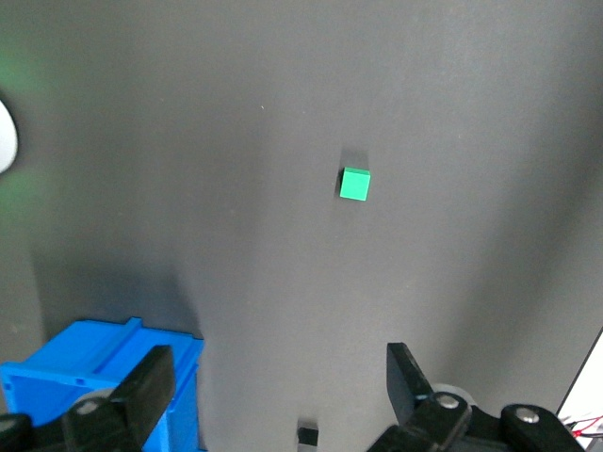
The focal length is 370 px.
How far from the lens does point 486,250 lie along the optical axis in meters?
0.524

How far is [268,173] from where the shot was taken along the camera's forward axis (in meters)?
0.524

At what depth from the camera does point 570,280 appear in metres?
0.523

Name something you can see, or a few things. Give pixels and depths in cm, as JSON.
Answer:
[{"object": "black cube", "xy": [307, 435], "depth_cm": 67.2}, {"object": "bin", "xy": [99, 363], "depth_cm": 53.1}, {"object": "green cube", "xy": [354, 184], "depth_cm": 48.3}]

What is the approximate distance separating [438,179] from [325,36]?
0.780ft

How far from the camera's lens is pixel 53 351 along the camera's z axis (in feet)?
1.828

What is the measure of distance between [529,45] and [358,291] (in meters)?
0.392

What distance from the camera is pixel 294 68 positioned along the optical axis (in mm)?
471

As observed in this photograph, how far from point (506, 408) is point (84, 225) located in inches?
25.29

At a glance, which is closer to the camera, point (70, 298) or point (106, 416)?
point (106, 416)

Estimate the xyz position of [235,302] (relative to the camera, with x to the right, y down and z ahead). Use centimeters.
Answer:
(-11.5, 12.1, 60.6)

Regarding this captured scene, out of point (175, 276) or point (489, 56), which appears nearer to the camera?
point (489, 56)

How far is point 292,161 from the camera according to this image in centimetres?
51.4

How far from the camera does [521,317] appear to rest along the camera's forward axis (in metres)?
0.553

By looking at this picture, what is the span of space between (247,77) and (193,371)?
466 millimetres

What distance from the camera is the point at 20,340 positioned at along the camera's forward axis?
0.693 metres

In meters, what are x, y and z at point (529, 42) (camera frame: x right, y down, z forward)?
(0.268, -0.223, 0.430)

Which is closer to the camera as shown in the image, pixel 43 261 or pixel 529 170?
pixel 529 170
